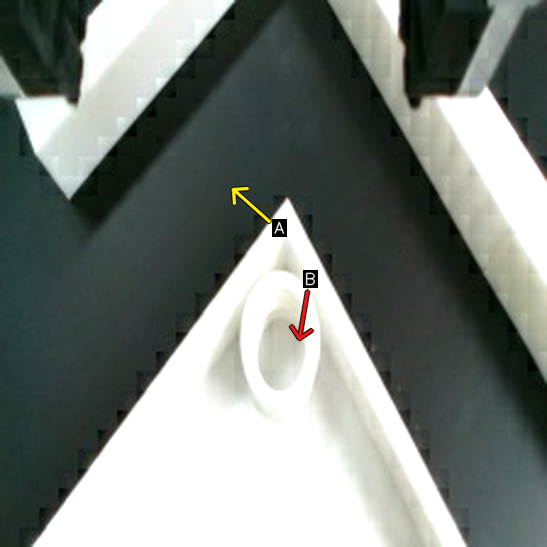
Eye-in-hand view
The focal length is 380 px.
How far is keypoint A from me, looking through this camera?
19.9cm

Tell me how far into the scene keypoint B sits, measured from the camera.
18.3cm

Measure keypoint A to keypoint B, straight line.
5.5cm

